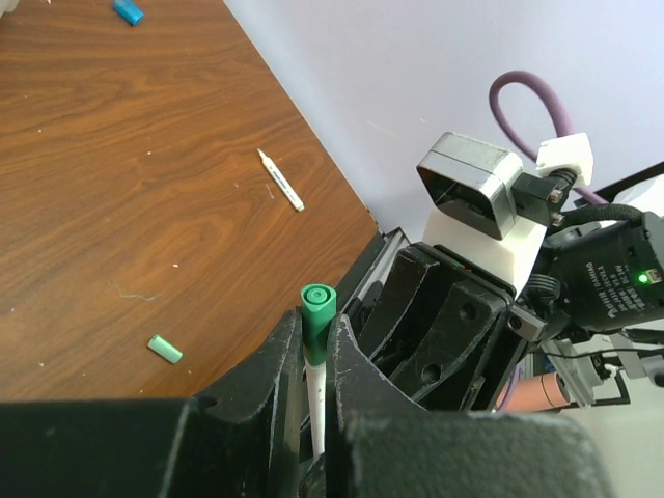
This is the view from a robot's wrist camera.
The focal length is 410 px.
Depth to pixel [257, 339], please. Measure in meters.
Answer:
about 0.466 meters
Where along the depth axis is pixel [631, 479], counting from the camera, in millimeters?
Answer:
about 2170 millimeters
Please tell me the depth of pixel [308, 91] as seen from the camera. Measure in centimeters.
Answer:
about 80.6 centimeters
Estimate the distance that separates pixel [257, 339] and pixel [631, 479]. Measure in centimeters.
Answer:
about 264.6 centimeters
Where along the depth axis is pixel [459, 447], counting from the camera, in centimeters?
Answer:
about 3.2 centimeters
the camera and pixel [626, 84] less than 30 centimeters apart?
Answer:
no
